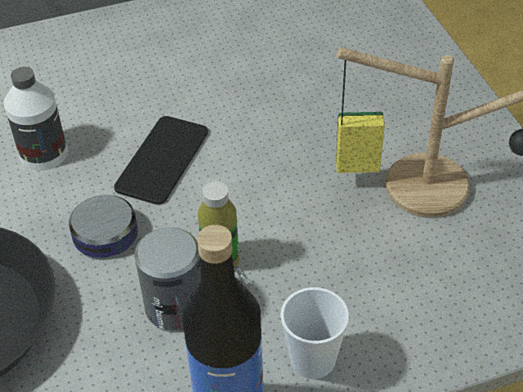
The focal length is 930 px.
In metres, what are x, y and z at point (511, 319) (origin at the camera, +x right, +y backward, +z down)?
(0.298, -1.110, 0.148)

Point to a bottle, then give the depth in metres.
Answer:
(222,322), 0.861 metres

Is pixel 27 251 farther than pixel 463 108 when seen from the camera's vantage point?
No

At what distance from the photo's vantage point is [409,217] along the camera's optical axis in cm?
122.2

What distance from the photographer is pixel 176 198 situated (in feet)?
4.12

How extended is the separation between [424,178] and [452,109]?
0.17 meters

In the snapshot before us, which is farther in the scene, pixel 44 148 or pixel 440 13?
pixel 440 13

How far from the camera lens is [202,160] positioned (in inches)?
51.25

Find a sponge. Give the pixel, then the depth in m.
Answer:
[359, 142], 1.189 m

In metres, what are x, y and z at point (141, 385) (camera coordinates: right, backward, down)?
(-0.136, -1.060, 0.216)

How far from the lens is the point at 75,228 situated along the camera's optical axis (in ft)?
3.86

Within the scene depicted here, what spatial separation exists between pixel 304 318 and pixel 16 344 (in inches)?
13.41

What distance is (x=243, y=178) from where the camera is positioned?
1277 mm

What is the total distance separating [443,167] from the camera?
1.26 m

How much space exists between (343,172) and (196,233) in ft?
0.69

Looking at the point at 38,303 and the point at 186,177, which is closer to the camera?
the point at 38,303

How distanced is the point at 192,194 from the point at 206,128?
12.2 centimetres

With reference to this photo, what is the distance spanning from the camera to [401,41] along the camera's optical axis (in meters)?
1.47

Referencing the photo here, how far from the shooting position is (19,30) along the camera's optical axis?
1511 millimetres
